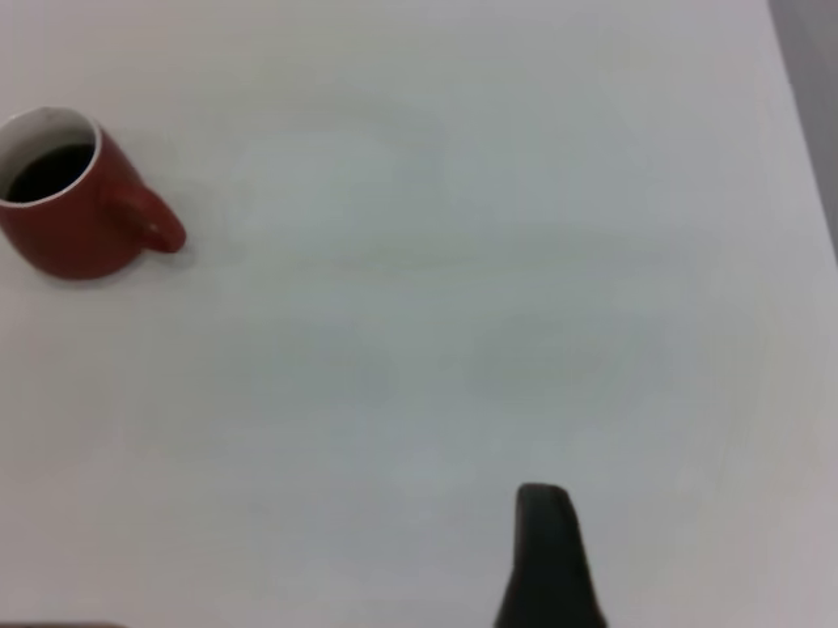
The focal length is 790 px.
How wide must the gripper open to fit around the handle at <138, 208>? Tell me briefly.
Answer: The physical width of the handle at <138, 208> comes out to 28 millimetres.
longest dimension the handle at <138, 208>
Tell me briefly.
Answer: Tip to tip, the handle at <138, 208> measures about 59 millimetres.
